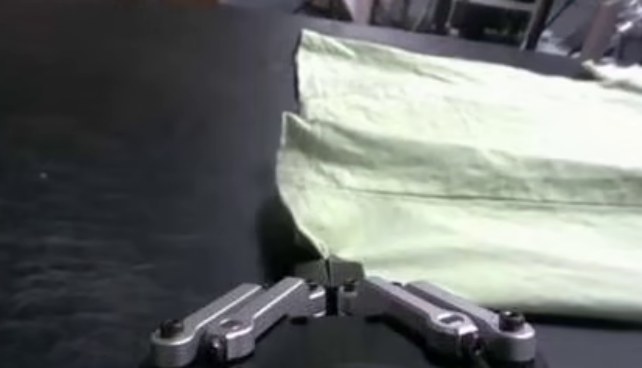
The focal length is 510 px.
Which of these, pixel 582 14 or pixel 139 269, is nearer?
pixel 139 269

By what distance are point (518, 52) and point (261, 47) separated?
324mm

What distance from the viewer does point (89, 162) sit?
26.6 cm

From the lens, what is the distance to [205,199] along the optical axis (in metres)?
0.258

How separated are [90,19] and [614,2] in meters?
1.552

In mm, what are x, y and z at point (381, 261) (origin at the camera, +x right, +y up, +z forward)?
(30, -38, 258)

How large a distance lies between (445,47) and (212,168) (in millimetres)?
382

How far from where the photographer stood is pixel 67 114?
306 millimetres

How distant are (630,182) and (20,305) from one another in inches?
13.07

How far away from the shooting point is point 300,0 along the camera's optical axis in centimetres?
392.3

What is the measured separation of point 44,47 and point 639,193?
43.5cm

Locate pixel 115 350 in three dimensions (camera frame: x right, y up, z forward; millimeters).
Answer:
(-70, -56, 175)

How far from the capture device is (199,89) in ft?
1.218

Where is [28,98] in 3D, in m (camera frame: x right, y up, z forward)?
(-0.186, 0.054, 0.314)

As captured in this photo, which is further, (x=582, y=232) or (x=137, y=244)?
(x=582, y=232)

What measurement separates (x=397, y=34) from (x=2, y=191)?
0.458 metres

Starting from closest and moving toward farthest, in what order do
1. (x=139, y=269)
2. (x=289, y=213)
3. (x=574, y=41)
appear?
(x=139, y=269), (x=289, y=213), (x=574, y=41)

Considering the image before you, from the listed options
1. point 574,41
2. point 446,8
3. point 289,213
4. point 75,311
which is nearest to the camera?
point 75,311

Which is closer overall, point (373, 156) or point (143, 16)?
point (373, 156)

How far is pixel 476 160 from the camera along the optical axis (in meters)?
0.313

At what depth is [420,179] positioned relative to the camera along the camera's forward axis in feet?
0.979

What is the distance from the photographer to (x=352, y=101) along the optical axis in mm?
368

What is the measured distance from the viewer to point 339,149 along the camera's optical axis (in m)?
0.301
